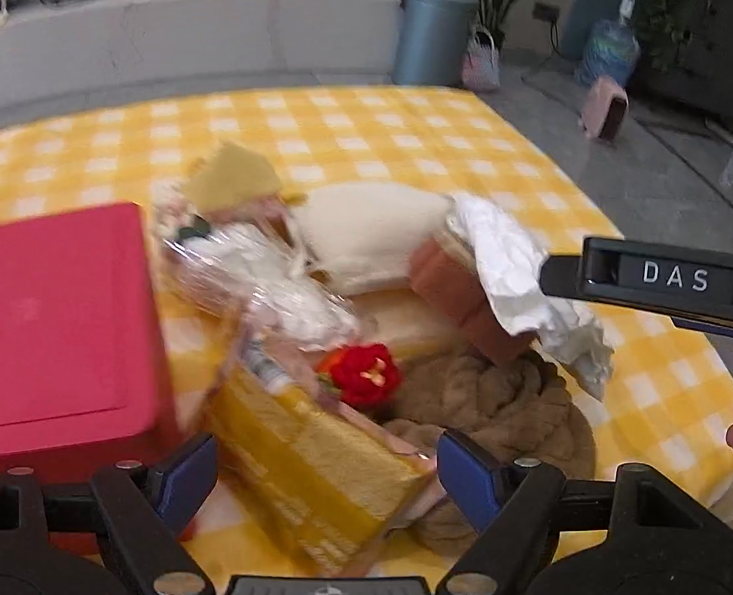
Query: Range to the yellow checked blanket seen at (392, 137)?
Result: Approximately 505 millimeters.
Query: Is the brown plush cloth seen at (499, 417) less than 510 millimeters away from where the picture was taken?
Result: Yes.
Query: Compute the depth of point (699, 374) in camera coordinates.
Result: Point (699, 374) sits about 363 millimeters away.
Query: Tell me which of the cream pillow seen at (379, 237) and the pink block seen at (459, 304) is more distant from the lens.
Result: Looks like the cream pillow.
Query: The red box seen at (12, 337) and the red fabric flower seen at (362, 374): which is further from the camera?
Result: The red fabric flower is deeper.
